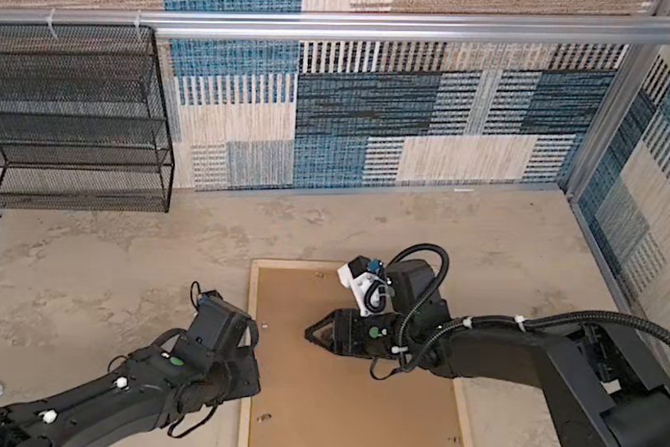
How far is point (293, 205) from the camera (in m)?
1.226
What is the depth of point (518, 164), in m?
1.242
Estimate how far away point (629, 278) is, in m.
1.107
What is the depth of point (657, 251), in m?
1.030
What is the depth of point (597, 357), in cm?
58.2
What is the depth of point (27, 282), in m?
1.108
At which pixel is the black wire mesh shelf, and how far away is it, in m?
(40, 117), 1.125 m
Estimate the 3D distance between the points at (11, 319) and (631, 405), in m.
0.900
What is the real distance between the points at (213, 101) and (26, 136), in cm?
35.6
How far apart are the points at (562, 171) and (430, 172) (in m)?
0.267
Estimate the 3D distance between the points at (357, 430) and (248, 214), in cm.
48.0
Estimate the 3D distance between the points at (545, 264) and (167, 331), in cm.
75.3
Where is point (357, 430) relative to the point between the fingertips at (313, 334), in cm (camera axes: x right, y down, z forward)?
5.8, 13.0, -6.9
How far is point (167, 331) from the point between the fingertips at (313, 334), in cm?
31.3
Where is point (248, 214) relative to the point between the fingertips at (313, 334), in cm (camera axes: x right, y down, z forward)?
-10.3, -20.3, 23.7
